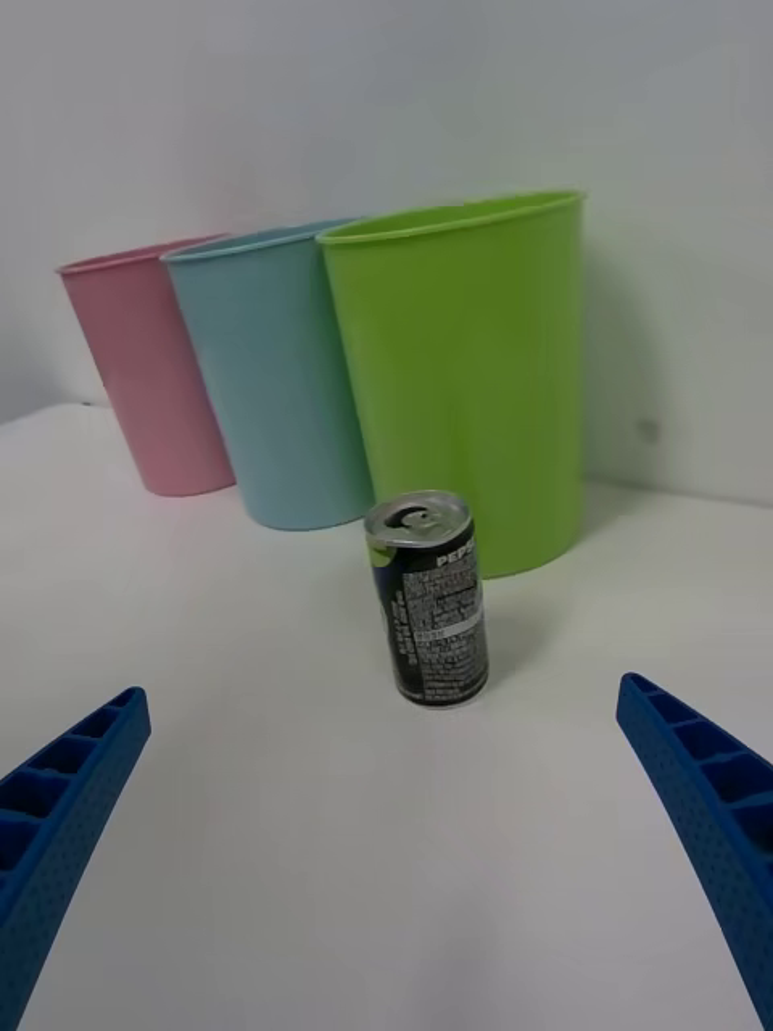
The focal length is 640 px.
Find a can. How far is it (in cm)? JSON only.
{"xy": [430, 600], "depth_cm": 30.0}
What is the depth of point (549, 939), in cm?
22.6
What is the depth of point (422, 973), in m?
0.223
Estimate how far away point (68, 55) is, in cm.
65.0
